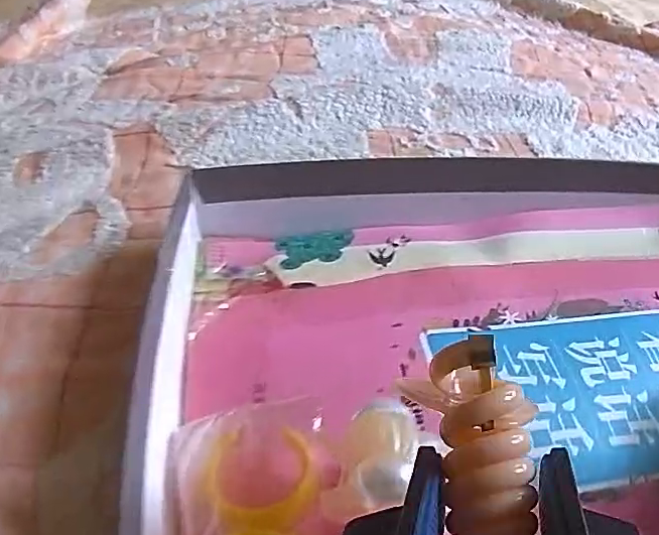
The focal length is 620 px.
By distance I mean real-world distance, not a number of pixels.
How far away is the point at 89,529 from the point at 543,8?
669 millimetres

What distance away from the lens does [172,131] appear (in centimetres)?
38.7

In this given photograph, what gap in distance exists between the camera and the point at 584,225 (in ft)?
0.98

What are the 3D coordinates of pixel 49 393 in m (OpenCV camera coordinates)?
(-0.114, 0.046, 0.226)

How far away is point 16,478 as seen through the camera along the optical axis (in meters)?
0.20

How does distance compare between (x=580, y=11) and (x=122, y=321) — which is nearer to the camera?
(x=122, y=321)

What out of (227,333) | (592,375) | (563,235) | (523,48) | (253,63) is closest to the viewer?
(592,375)

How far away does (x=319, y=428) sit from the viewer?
0.20 metres

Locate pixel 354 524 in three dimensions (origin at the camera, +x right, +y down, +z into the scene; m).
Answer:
(0.003, 0.042, 0.097)

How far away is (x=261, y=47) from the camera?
20.21 inches

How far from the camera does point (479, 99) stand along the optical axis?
17.03 inches

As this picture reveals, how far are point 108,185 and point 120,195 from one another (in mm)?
15

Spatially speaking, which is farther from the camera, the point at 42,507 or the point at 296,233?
the point at 296,233

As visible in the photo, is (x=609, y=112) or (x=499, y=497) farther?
(x=609, y=112)

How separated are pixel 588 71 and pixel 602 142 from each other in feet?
0.52

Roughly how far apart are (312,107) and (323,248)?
157 mm

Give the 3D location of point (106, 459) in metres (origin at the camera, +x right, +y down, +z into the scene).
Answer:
(-0.082, 0.065, 0.204)

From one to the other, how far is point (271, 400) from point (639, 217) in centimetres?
21.6

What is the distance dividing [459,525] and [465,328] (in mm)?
151

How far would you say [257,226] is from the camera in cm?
29.5

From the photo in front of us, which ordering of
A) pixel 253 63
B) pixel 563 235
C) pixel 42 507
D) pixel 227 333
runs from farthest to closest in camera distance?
pixel 253 63, pixel 563 235, pixel 227 333, pixel 42 507

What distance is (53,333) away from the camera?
25.0 centimetres

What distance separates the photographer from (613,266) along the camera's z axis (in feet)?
0.92
